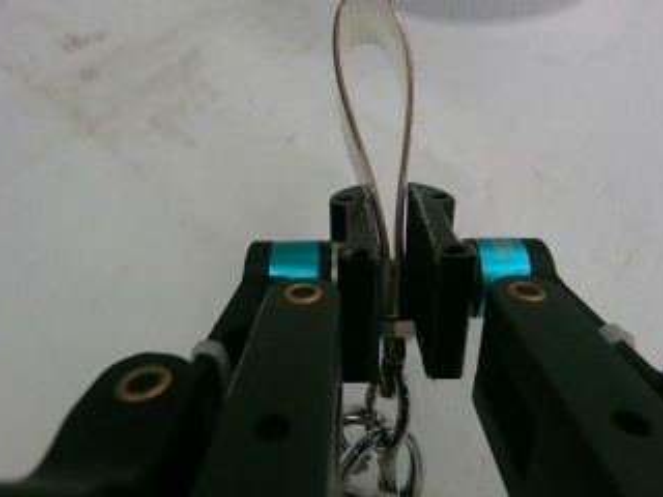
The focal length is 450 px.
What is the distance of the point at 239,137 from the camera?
0.197m

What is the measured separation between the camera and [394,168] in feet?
0.597

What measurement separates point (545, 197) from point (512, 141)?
0.031m

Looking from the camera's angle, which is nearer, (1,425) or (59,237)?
(1,425)

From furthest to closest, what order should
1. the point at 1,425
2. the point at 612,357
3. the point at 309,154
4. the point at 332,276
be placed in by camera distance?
the point at 309,154
the point at 1,425
the point at 332,276
the point at 612,357

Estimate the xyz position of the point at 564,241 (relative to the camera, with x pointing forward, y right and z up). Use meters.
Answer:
(0.159, 0.084, 0.003)

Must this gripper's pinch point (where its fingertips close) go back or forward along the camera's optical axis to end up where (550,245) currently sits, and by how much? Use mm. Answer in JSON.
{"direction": "forward", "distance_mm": 46}

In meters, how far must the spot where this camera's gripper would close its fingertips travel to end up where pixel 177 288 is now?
0.082

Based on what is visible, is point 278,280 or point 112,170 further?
point 112,170

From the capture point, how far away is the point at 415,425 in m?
0.125

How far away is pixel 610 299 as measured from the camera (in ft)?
0.478

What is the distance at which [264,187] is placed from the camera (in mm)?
181

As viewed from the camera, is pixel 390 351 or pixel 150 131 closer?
pixel 390 351

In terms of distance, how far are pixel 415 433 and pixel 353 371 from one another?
4.5cm

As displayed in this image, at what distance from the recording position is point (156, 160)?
0.193m

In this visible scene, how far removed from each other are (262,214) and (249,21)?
131 millimetres

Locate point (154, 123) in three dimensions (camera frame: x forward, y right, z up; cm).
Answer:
(20.5, -7.9, 5.6)

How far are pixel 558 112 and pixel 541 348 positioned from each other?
169mm

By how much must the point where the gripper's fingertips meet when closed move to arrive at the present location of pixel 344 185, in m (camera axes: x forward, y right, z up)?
(0.067, -0.008, 0.031)

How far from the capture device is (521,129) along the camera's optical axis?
0.622 feet

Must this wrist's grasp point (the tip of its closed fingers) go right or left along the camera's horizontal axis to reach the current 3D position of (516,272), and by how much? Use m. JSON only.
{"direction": "right", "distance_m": 0.022}

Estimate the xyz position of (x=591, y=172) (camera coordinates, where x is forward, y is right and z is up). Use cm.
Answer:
(17.4, 10.4, 3.0)

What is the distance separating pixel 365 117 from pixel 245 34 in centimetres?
9.0

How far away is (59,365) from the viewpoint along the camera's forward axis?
0.481 feet

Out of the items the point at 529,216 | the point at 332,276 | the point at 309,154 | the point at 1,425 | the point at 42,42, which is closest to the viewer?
the point at 332,276

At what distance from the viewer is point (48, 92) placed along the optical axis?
22.1 cm

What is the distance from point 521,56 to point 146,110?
0.592ft
